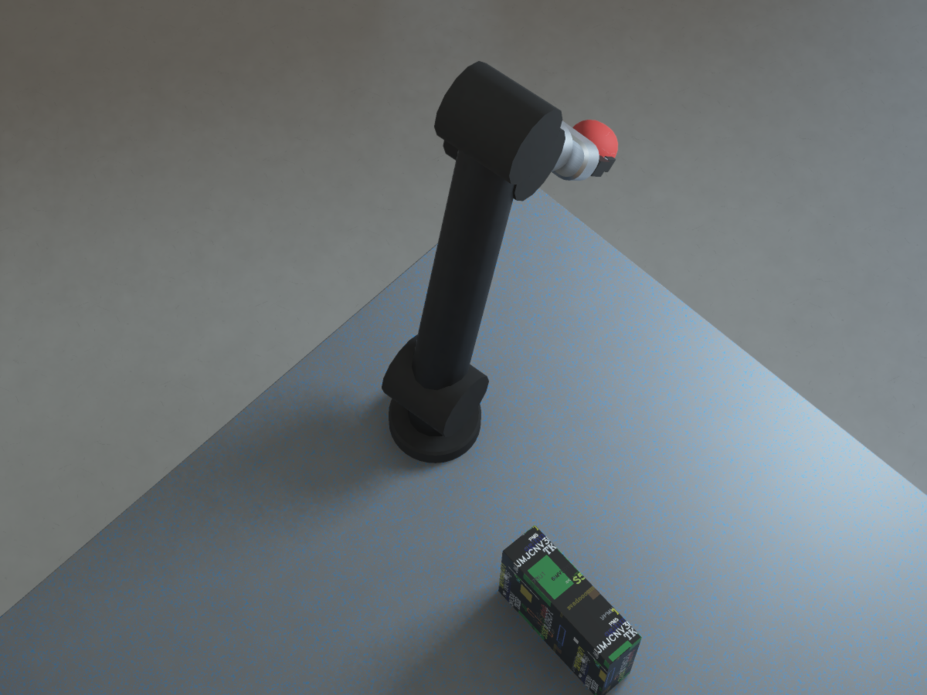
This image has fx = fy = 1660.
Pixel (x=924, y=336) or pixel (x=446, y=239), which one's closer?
pixel (x=446, y=239)

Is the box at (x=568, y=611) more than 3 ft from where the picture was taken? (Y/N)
Y

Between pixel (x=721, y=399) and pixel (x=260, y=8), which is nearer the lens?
pixel (x=721, y=399)

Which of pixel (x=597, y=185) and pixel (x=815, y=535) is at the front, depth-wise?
pixel (x=815, y=535)

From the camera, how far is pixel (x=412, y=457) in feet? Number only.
8.3

